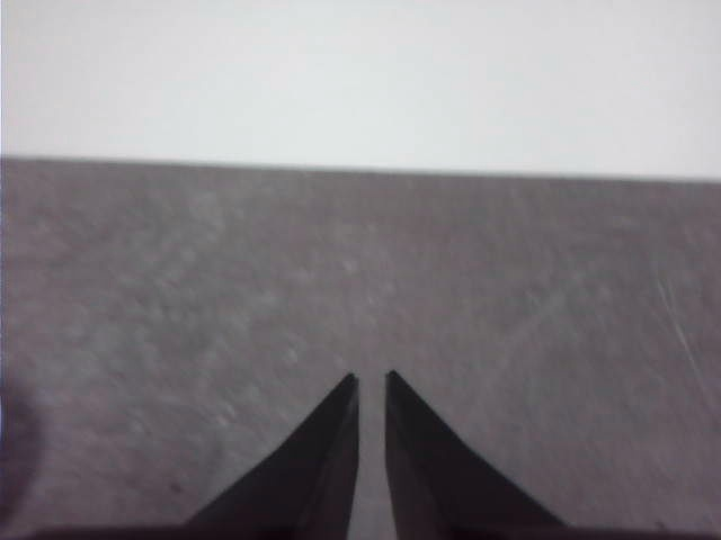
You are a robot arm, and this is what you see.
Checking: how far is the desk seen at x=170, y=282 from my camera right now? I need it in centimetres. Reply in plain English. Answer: In this image, the depth of the desk seen at x=170, y=282 is roughly 44.8 cm.
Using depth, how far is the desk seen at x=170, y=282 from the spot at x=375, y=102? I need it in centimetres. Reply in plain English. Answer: Taking depth into account, the desk seen at x=170, y=282 and the spot at x=375, y=102 are 37.2 cm apart.
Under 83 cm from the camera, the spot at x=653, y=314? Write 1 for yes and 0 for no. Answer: 1
